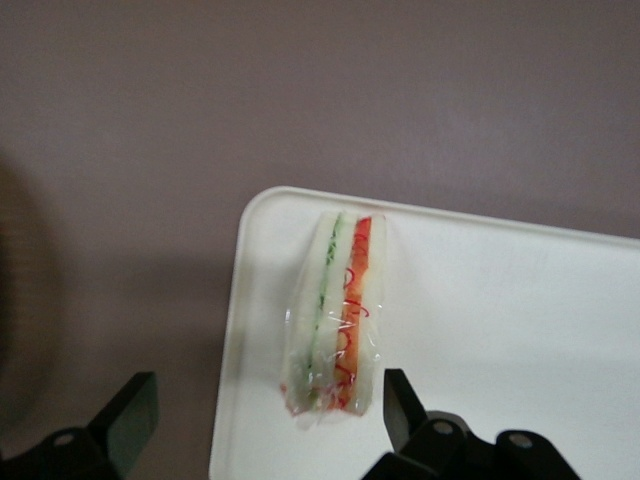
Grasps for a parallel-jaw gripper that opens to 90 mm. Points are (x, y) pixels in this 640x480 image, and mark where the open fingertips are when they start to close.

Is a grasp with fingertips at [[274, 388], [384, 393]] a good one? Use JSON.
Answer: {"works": true}

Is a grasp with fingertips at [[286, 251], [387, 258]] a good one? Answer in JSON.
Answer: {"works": false, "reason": "slips"}

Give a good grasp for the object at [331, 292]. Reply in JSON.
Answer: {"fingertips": [[276, 309], [384, 311]]}

